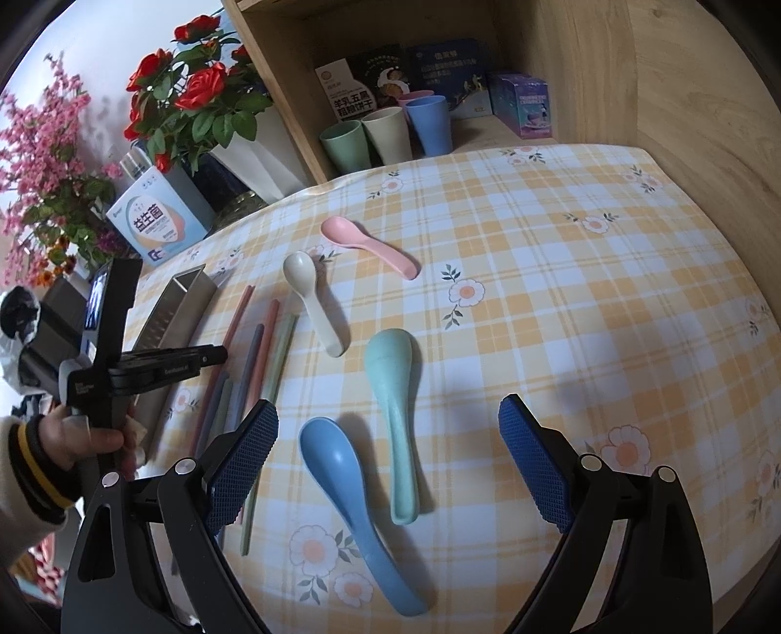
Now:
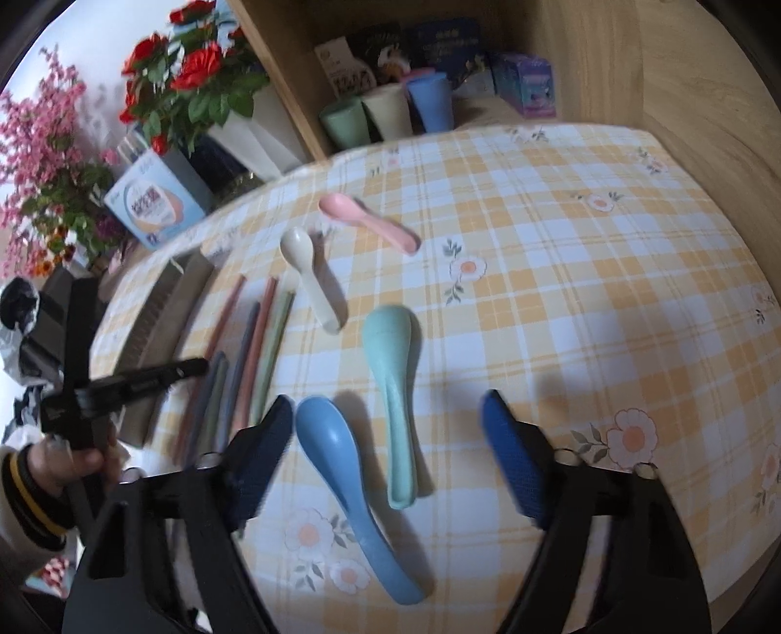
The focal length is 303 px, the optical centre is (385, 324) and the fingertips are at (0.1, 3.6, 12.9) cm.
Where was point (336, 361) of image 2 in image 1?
[339, 384]
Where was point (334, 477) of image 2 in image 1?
[338, 494]
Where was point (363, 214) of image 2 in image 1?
[364, 238]
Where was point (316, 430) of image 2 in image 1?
[320, 450]
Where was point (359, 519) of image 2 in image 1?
[363, 535]
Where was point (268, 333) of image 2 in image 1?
[272, 355]
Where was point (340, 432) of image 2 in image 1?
[344, 452]
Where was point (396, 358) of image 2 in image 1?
[398, 380]
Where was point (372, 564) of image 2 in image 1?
[376, 577]
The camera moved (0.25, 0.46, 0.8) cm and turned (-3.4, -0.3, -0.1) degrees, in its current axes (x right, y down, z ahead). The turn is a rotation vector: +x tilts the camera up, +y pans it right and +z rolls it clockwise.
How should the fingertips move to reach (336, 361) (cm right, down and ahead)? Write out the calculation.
Same point in image 1: (339, 384)
Lens distortion: small
With the camera's turn undone = (339, 384) rotated by (3.4, 0.3, 0.1) degrees = (341, 365)
Disparity in x = 341 − 336 = 5 px, too small to triangulate
Depth ≈ 22.4 cm
Right of the camera = (x − centre x) × depth ÷ focal length = (336 − 385) × 22.4 ÷ 303 = -3.6 cm
Down from the camera = (y − centre y) × depth ÷ focal length = (361 − 324) × 22.4 ÷ 303 = 2.7 cm
From the fingertips = (right, down, depth) − fingertips = (-3.6, 2.7, 22.4) − (0.1, 3.6, 12.9) = (-3.7, -0.9, 9.5) cm
Is that point where the fingertips would close? no
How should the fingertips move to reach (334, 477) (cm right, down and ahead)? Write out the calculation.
Same point in image 1: (338, 494)
Lens distortion: too large to triangulate
Depth ≈ 16.4 cm
Right of the camera ≈ -3.0 cm
Down from the camera ≈ 9.2 cm
From the fingertips = (right, down, depth) − fingertips = (-3.0, 9.2, 16.4) − (0.1, 3.6, 12.9) = (-3.1, 5.6, 3.5) cm
Is that point where the fingertips would close? no
